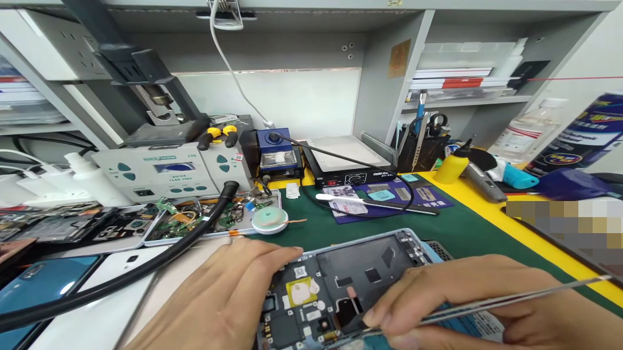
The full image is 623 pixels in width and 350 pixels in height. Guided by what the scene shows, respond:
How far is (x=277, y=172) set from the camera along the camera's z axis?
1.231 ft

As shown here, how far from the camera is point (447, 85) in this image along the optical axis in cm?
31.8

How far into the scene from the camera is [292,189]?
349 millimetres

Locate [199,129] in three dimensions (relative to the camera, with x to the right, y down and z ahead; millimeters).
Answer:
(-190, -103, 304)

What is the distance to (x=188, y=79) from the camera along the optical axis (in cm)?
41.7

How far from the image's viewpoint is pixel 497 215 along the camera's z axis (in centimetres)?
30.3

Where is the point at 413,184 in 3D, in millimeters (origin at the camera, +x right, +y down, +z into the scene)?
(195, 23, 356)

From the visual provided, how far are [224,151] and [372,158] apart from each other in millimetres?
263

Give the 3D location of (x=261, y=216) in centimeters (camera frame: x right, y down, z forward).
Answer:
(-6.8, 7.4, 25.1)

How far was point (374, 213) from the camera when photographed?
0.29 metres

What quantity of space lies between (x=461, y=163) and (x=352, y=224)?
249 mm

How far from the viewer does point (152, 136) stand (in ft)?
0.84

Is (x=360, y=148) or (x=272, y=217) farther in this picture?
(x=360, y=148)

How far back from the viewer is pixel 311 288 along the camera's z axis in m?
0.15

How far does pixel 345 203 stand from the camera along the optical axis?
1.009ft

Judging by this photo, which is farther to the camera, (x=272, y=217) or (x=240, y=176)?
(x=240, y=176)

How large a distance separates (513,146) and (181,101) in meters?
0.65

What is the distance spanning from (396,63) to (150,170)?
462mm

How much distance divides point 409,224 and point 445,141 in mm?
235

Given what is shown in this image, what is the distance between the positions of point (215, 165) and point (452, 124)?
2.161 feet
